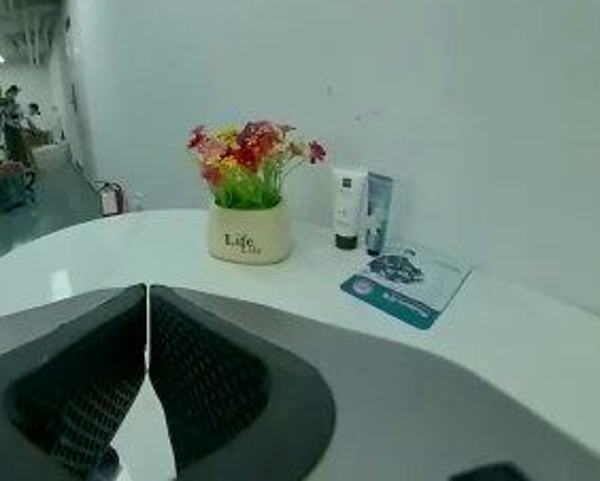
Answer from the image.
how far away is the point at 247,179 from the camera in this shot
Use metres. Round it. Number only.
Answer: 0.41
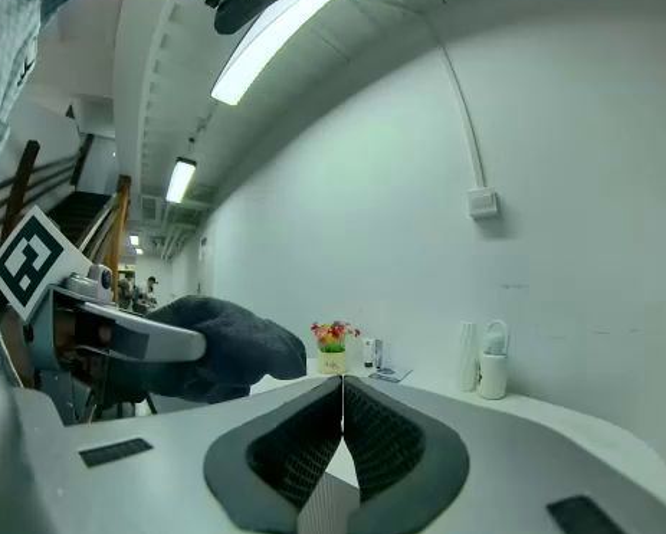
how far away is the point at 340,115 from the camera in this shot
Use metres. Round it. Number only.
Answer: 1.16
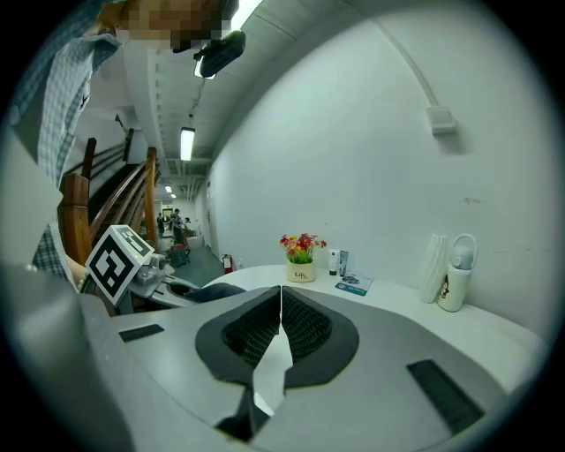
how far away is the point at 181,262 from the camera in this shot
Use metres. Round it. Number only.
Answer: 2.50
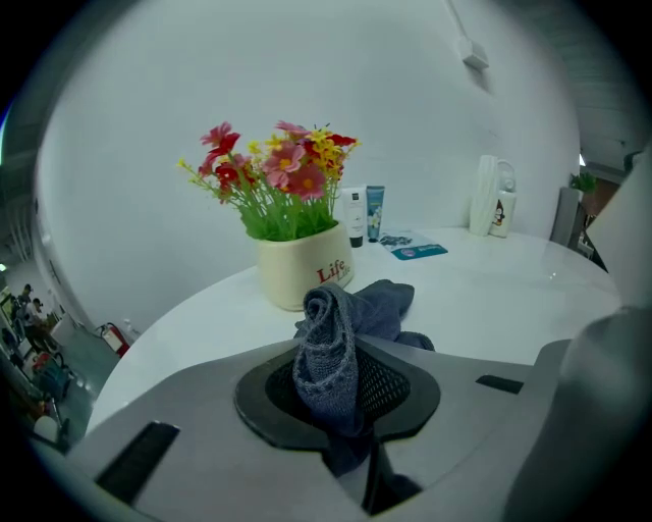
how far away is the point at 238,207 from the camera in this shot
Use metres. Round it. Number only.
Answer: 0.13
